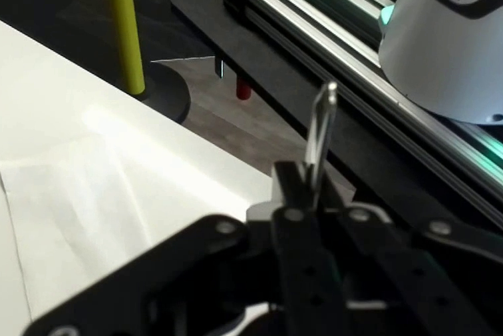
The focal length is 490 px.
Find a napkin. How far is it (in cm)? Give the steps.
Pixel: (78, 226)
Endpoints: (16, 240), (137, 205)
Size in the image = √((137 - 16)² + (240 - 205)²) = 126 px
Actual size ≈ 8.4 cm
Depth = focal length × actual size / size in the image = 490 × 8.4 / 126 = 32.7 cm
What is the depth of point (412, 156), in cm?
42.6
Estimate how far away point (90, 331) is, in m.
0.087
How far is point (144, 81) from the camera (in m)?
1.709
